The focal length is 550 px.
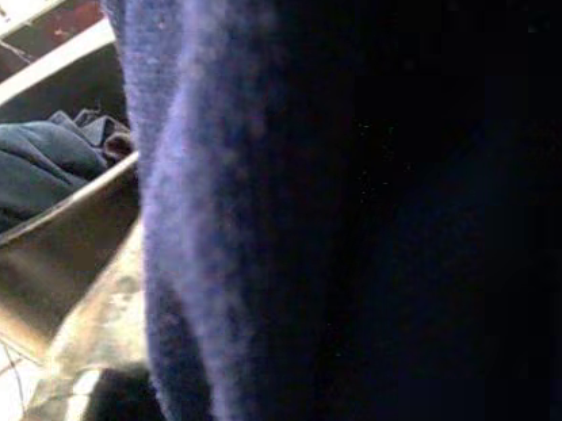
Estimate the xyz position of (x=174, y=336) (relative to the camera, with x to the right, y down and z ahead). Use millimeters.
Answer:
(-11, 13, 57)

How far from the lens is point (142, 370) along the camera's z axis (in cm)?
6.1

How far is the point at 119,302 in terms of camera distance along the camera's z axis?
67 mm

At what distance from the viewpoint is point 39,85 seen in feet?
1.702

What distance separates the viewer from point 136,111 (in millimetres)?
62

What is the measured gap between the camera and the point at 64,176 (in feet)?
0.949

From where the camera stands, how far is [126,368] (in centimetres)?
6.1

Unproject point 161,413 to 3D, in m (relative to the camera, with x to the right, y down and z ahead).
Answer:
(-0.013, 0.022, 0.061)

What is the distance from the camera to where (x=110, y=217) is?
0.878 ft

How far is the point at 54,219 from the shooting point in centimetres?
25.8

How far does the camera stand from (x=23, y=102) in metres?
0.514

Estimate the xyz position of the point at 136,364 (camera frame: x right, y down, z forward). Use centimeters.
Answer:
(-1.6, 1.7, 6.1)
